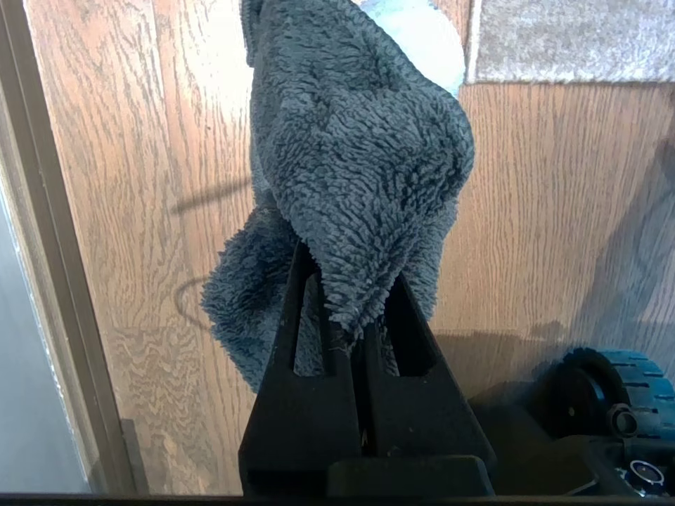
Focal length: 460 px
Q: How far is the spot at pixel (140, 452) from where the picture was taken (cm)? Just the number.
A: 61.6
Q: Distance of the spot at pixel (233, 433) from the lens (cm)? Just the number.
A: 60.9
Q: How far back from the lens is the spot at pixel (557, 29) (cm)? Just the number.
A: 42.0
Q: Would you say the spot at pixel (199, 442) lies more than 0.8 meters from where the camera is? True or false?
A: False.
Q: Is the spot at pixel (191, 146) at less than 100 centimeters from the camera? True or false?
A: True.
